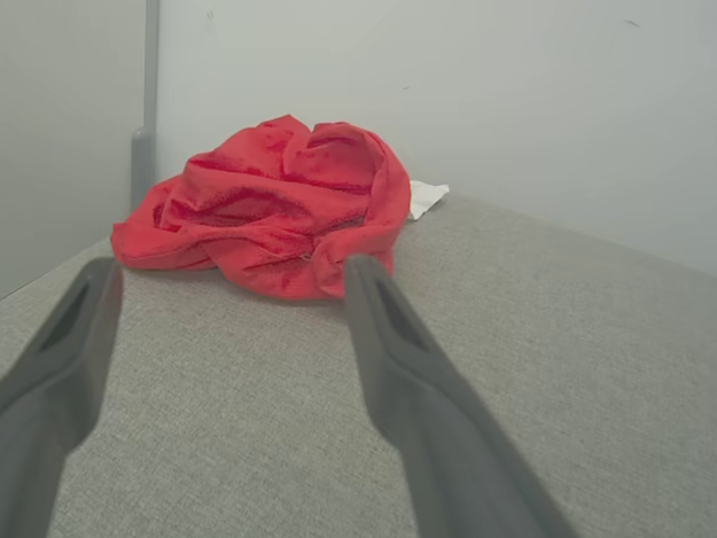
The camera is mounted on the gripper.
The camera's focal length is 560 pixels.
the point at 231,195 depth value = 340 millimetres
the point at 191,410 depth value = 269 millimetres
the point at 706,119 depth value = 612 millimetres
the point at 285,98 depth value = 779 millimetres
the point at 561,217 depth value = 706 millimetres
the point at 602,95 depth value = 636 millimetres
